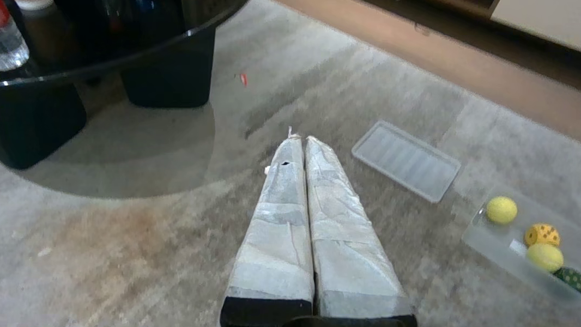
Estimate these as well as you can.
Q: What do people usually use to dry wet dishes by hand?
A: A dish towel
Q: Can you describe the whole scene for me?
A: A gripper with two fingers wrapped in pale, worn tape points out over a mottled grey floor. To the right are a flat translucent tray or lid and a clear container holding small yellow and dark green items. At the upper left is a dark, shiny, round-edged table with dark blocky shapes beneath it.
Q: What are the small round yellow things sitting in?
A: A clear plastic container
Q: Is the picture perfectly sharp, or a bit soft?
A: A bit soft
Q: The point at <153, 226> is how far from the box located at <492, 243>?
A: 0.814 metres
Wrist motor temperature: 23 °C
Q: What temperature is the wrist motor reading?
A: The wrist motor is reading 23 °C.
